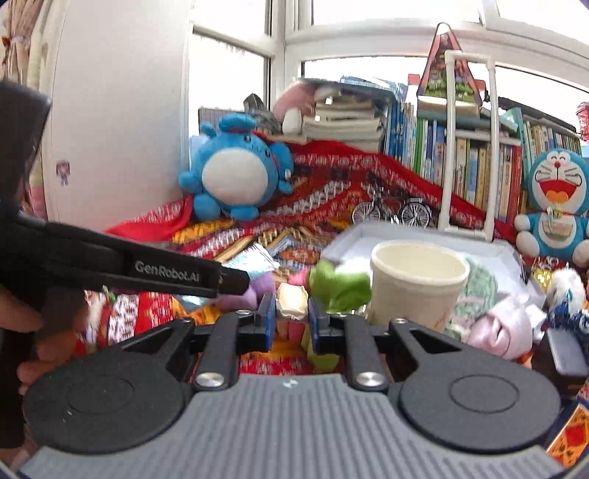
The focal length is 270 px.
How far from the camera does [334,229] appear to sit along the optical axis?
55.9cm

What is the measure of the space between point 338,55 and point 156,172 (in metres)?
0.698

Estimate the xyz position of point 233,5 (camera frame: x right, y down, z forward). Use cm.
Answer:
(-18.1, -71.3, 61.4)

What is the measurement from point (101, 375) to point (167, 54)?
641 mm

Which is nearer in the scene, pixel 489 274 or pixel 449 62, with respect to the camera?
pixel 489 274

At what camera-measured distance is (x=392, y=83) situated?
2.308ft

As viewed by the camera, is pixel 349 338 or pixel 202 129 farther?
pixel 202 129

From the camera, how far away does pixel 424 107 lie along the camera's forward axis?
1.811 ft

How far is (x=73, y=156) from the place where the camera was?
13.82 inches

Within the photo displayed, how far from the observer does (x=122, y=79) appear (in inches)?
15.49

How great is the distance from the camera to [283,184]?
66.8 centimetres

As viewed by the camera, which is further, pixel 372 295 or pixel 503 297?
pixel 503 297

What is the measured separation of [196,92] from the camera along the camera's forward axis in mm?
612

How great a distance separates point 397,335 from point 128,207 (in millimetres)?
540

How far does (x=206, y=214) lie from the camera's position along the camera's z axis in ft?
1.926

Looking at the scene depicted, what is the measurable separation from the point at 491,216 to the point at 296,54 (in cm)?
81.8

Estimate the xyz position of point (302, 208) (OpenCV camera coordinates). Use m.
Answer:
(0.027, -0.066, 0.672)
